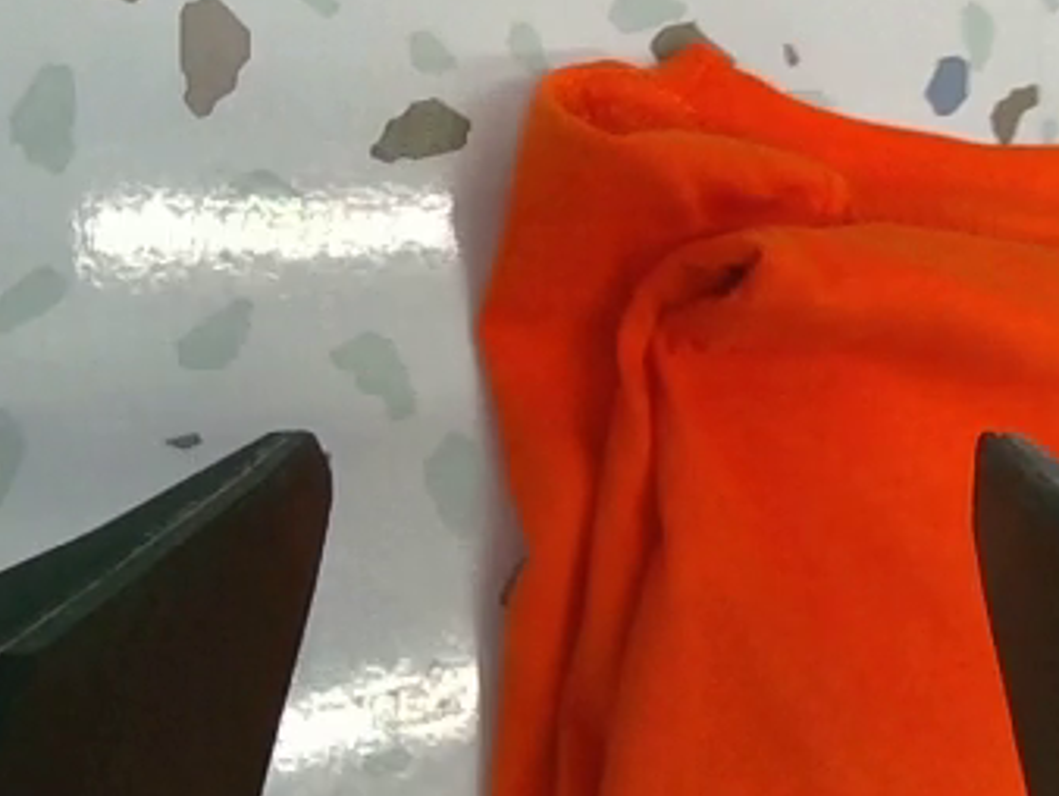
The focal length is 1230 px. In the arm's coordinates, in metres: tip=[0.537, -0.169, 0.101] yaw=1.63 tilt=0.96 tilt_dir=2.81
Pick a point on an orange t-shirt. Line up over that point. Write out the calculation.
Orange t-shirt: pixel (881, 434)
Spot straight below the gripper: (421, 391)
Error right in the picture: about 0.088 m
Error up in the picture: about -0.010 m
Picture right, in the arm's axes = (cos(yaw), sin(yaw)) = (cos(1.63), sin(1.63)) = (-0.059, 0.998)
Picture up, in the arm's axes = (-sin(yaw), cos(yaw)) = (-0.998, -0.059)
Move = error right * picture right + error up * picture up = 0.088 * (-0.059, 0.998) + (-0.010) * (-0.998, -0.059) = (0.005, 0.088) m
Goal = tip + move = (0.537, -0.169) + (0.005, 0.088) = (0.542, -0.081) m
Length of the move = sqrt(0.005^2 + 0.088^2) = 0.088 m
Lined up already (within 0.02 m)? 0.088 >= 0.02, so no
